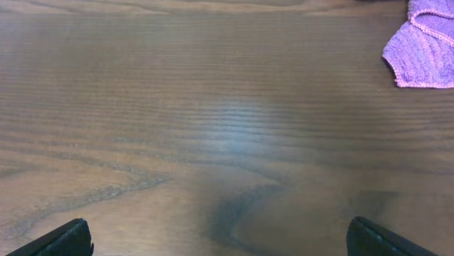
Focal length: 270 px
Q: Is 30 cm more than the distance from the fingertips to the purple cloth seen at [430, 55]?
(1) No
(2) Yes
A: 2
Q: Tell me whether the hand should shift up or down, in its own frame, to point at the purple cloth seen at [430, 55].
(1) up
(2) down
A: 1
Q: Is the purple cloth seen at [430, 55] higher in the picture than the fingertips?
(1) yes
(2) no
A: 1
